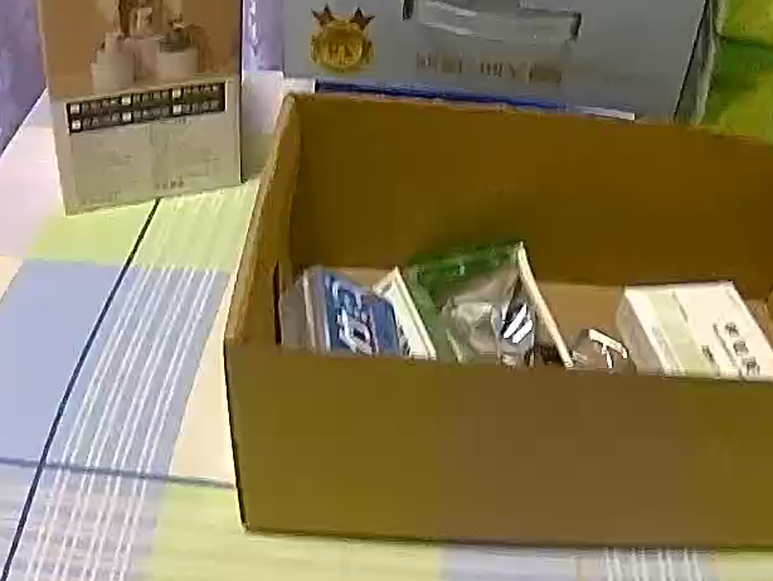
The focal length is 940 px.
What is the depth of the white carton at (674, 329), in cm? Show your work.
Actual span ≈ 8.4 cm
Edges: (618, 328), (765, 333)
Span in pixels = √((765 - 618)² + (333 - 328)²) = 147 px
Distance from the camera = focal length · actual span / span in pixels = 940 · 8.4 / 147 = 53.7 cm
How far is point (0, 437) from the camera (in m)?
0.487
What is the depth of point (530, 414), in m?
0.396
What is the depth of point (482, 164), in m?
0.548
